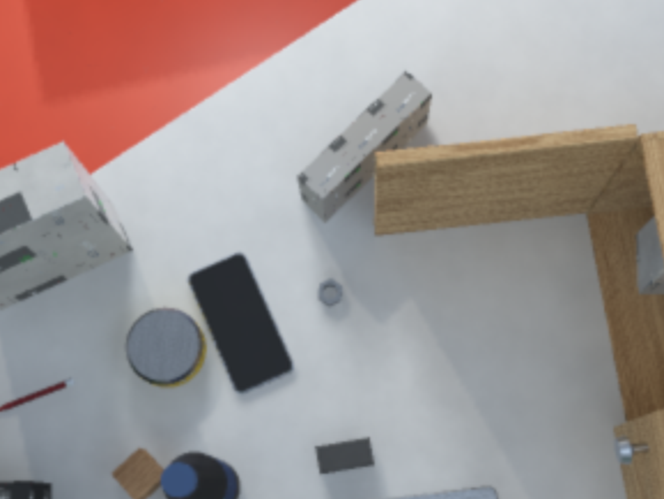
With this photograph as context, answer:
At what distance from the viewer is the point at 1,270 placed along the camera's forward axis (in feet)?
3.678

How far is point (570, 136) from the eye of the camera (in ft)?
3.289

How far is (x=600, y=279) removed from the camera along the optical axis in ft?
4.004

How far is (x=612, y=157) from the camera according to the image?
3.442ft

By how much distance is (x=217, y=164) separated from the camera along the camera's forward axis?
1272 mm
